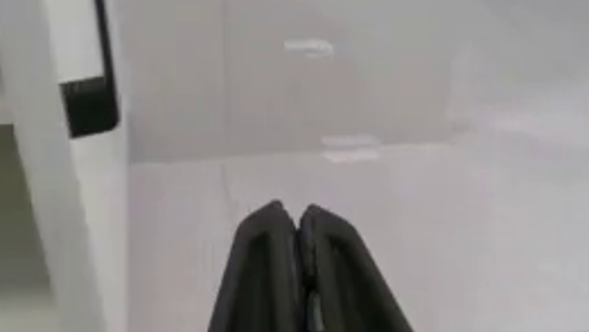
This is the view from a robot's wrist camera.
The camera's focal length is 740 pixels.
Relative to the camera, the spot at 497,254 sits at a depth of 113.3 cm.
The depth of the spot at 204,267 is 107.0 cm.
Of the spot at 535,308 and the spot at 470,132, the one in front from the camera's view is the spot at 535,308.
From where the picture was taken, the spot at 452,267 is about 110.4 cm away.
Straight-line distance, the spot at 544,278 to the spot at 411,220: 21.9 cm.
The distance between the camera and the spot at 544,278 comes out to 109.4 cm.
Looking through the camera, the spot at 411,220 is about 118.7 cm away.
